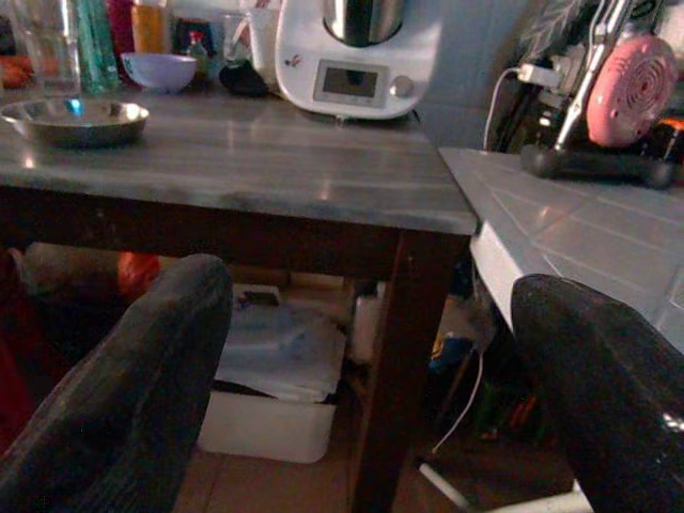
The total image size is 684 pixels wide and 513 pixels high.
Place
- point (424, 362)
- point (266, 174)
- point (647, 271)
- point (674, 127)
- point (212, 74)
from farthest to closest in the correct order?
point (212, 74), point (674, 127), point (424, 362), point (266, 174), point (647, 271)

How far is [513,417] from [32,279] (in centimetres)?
121.9

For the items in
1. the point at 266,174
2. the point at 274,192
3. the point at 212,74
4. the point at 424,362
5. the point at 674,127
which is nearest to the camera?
the point at 274,192

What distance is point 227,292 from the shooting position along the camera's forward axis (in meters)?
0.097

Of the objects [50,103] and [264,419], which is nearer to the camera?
[50,103]

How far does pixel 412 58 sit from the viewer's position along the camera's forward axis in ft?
2.477

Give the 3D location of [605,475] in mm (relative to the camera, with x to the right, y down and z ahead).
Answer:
(42, 35, 68)

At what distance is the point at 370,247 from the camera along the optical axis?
0.442 meters

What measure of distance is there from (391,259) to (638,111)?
474mm

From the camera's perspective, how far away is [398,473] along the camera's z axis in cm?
62.6

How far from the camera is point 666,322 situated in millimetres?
274

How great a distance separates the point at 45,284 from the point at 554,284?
4.174ft

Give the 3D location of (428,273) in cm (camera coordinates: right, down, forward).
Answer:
(9.0, 1.9, 45.5)

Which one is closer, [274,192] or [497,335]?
[274,192]

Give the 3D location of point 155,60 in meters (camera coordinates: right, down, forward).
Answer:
(-0.391, -0.408, 0.895)

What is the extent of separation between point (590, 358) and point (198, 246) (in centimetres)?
42.7

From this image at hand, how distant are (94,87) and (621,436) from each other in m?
0.932

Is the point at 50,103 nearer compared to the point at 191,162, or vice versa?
the point at 191,162

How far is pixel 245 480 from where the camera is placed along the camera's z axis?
0.919 metres

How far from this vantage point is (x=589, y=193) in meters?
0.538

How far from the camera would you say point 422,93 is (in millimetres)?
740

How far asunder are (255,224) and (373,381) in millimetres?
261

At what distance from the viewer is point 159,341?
0.066 m
